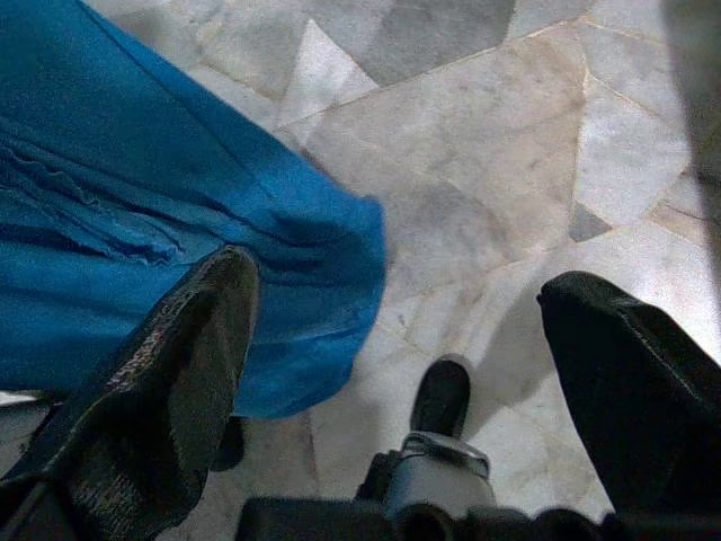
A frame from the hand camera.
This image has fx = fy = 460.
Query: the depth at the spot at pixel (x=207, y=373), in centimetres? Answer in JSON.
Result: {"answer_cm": 7.3}
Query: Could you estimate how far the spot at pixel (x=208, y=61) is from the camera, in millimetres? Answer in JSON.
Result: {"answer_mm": 779}
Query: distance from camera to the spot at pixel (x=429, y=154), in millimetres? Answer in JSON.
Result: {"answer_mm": 686}
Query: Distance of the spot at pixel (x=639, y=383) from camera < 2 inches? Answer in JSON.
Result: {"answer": false}
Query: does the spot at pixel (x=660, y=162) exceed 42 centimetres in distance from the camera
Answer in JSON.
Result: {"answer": true}
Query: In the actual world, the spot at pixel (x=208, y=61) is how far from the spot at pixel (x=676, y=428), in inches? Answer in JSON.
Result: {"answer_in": 34.1}
